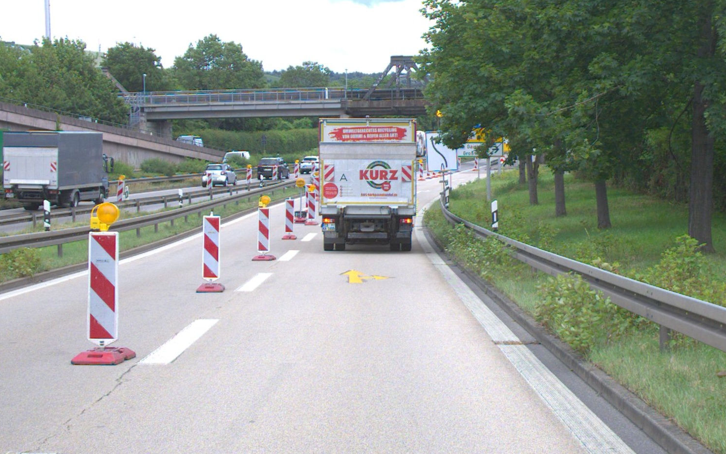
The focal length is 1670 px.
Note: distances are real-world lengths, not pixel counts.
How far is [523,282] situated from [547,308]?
5.95m

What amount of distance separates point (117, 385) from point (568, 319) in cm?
579

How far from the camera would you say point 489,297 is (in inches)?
1048

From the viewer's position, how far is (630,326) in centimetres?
1767

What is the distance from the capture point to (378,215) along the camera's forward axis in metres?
43.1

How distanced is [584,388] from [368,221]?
2931 cm

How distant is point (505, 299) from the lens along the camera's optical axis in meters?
26.1

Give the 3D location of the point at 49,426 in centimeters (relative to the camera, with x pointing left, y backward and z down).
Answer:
(220, -1178, 139)

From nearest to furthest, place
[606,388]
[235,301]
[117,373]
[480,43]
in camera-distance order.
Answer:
[606,388], [117,373], [235,301], [480,43]

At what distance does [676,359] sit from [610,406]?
1225 mm

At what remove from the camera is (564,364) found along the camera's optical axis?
53.7 feet

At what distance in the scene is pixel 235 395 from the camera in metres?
13.8

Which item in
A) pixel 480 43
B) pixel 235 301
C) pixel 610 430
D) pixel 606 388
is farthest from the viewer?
pixel 480 43

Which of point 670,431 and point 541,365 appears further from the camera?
point 541,365

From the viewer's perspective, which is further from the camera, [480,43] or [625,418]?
[480,43]

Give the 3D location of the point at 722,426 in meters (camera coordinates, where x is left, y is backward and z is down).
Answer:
(-2.24, -10.38, 1.24)

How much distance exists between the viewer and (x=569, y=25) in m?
28.9

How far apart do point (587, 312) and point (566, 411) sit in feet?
11.0

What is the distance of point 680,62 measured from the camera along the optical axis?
94.7ft

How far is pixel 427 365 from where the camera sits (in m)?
16.4

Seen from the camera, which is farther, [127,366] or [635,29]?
[635,29]

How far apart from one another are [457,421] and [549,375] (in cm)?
333

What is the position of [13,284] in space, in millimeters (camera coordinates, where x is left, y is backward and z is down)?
(5845, -28124, 949)
